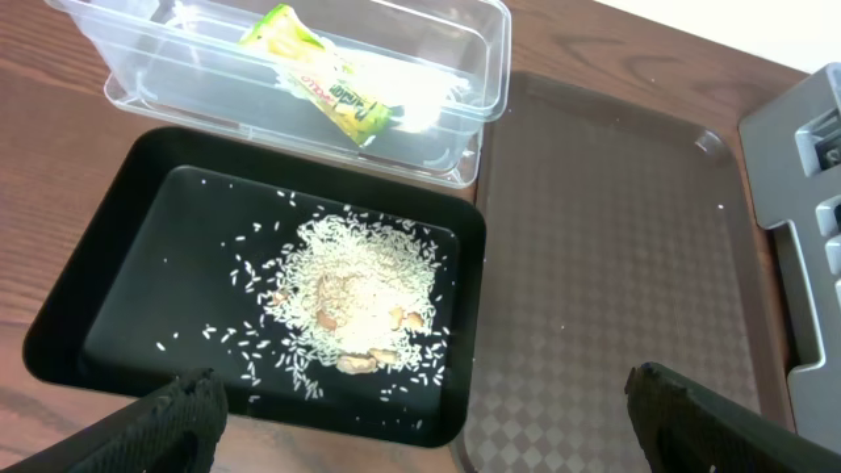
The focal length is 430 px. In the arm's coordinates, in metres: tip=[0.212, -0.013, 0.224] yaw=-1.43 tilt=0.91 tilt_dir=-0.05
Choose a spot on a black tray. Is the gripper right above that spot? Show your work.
Black tray: pixel (145, 288)
Where the gripper would land: (343, 417)
Error right in the picture: about -0.148 m
Error up in the picture: about 0.083 m
Picture right, in the arm's axes = (cos(yaw), sin(yaw)) = (cos(-1.43), sin(-1.43)) = (0.140, -0.990)
Picture up, in the arm's axes = (-sin(yaw), cos(yaw)) = (0.990, 0.140)
Move = error right * picture right + error up * picture up = -0.148 * (0.140, -0.990) + 0.083 * (0.990, 0.140) = (0.061, 0.158) m
New position = tip + move = (0.212, -0.013) + (0.061, 0.158) = (0.273, 0.145) m
Length of the move = sqrt(0.061^2 + 0.158^2) = 0.169 m
Lined up (within 0.02 m)? 0.169 >= 0.02, so no
